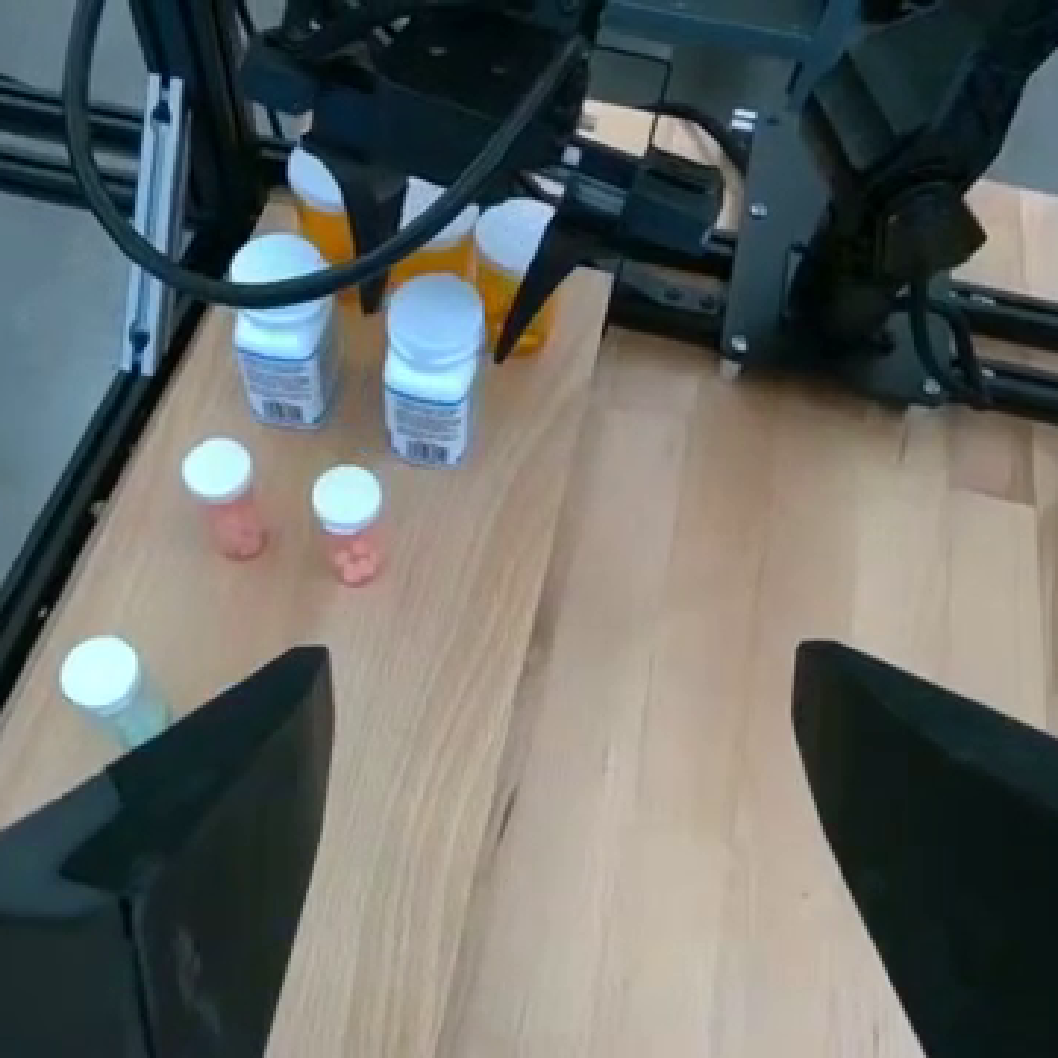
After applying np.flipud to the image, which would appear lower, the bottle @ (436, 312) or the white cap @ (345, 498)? The bottle
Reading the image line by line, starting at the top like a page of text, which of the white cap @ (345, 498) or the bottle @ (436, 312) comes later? The white cap
